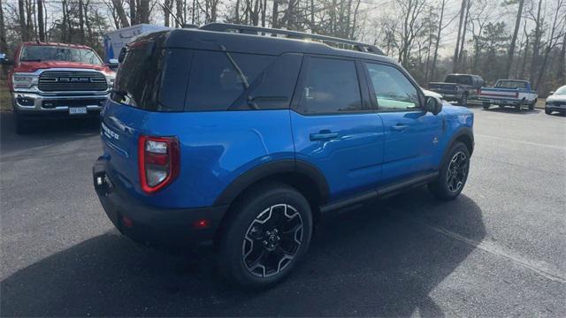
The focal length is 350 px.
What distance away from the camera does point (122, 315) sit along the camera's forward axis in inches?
93.1

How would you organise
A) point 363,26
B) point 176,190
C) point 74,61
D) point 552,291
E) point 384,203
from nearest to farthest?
point 176,190
point 552,291
point 384,203
point 74,61
point 363,26

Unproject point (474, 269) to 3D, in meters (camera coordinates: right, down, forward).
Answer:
(1.66, 0.96, 3.07)

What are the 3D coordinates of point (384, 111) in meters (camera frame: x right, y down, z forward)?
(0.99, -0.46, 3.46)

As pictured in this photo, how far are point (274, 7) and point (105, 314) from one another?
20270 millimetres

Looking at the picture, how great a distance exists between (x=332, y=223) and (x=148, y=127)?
240 centimetres

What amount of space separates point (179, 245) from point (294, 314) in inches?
36.5

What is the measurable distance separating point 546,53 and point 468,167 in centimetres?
3810

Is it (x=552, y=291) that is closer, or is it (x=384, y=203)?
(x=552, y=291)

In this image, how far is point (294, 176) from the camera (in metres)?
2.83

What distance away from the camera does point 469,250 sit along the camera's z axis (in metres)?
3.41

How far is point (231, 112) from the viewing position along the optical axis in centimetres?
238

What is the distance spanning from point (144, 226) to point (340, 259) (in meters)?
1.73

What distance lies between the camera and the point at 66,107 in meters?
7.84

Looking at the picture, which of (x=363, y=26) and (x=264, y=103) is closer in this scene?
(x=264, y=103)

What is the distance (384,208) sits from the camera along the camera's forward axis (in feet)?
14.6

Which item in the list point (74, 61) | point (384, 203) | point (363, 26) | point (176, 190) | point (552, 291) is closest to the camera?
point (176, 190)

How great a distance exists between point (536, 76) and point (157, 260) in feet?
155

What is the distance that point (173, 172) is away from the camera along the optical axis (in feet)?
7.23

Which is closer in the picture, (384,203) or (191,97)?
(191,97)

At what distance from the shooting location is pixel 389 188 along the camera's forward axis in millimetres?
3648

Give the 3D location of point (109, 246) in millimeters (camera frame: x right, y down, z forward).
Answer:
(-1599, 801, 3266)

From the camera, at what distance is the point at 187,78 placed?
2.28 metres
